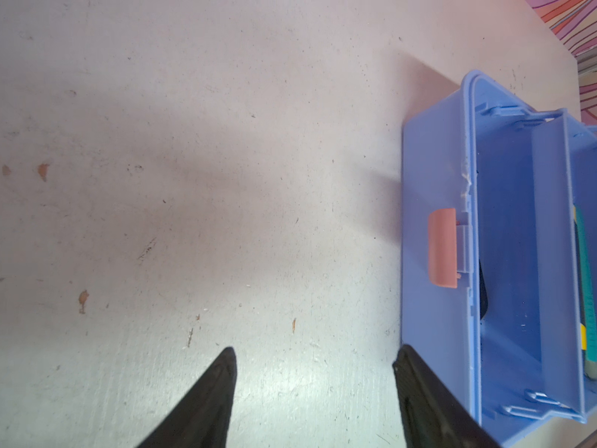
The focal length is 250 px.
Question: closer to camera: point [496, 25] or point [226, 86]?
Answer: point [226, 86]

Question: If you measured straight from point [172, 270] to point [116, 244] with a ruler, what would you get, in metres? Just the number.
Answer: 0.031

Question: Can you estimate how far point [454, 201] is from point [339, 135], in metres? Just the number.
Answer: 0.105

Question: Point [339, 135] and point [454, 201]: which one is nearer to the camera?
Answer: point [454, 201]

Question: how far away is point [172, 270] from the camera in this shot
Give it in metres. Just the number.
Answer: 0.153

